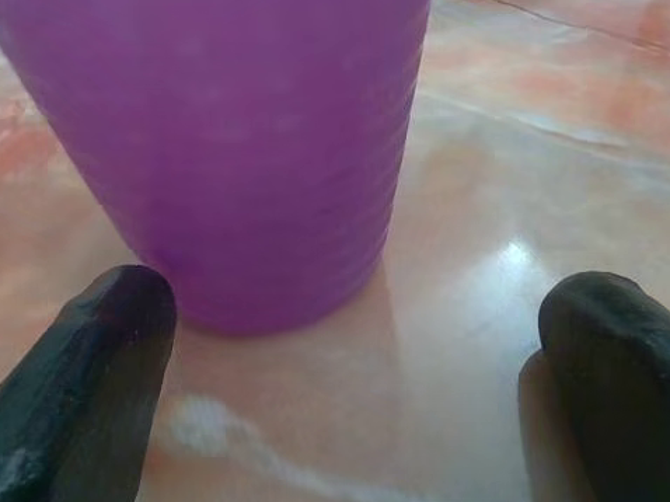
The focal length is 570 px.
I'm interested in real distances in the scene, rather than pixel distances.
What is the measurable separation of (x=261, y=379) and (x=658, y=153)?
0.438 feet

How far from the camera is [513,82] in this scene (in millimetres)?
206

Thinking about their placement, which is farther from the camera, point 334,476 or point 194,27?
point 334,476

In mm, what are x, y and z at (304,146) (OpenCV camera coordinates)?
(-4, -15, 85)

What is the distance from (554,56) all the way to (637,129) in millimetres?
57

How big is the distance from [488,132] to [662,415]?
5.07 inches

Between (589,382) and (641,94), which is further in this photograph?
(641,94)

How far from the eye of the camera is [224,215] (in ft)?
0.292

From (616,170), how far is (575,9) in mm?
128

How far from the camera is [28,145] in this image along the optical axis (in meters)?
0.196

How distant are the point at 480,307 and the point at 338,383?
0.117ft

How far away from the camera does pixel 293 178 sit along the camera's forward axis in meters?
0.088

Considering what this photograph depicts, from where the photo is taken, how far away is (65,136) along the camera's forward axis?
0.086 metres

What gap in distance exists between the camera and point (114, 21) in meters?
0.068

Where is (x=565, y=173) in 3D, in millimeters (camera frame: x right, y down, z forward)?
(65, -22, 163)

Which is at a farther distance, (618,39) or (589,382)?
(618,39)

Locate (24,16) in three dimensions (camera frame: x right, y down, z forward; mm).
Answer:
(-38, -29, 70)

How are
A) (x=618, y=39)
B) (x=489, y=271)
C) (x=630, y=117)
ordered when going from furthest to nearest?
1. (x=618, y=39)
2. (x=630, y=117)
3. (x=489, y=271)

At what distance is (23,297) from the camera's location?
13.8 centimetres

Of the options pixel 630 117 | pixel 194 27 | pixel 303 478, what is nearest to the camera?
pixel 194 27

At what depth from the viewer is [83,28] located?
0.228ft

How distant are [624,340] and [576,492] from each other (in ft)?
0.101

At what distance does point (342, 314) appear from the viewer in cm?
12.4
